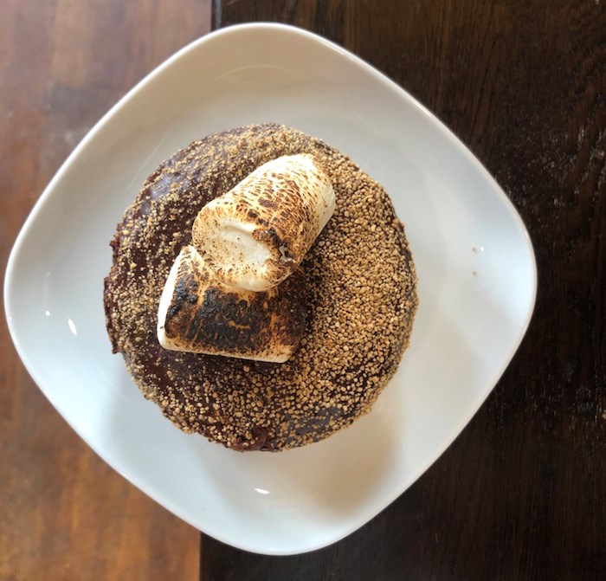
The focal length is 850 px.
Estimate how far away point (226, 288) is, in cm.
22.4
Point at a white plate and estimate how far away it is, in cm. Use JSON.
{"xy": [437, 236], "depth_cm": 27.9}
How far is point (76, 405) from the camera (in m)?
0.273
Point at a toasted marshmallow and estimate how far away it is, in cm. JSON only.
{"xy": [228, 313], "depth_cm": 22.5}
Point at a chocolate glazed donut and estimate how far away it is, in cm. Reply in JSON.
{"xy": [335, 300], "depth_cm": 24.1}
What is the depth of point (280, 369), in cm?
24.1
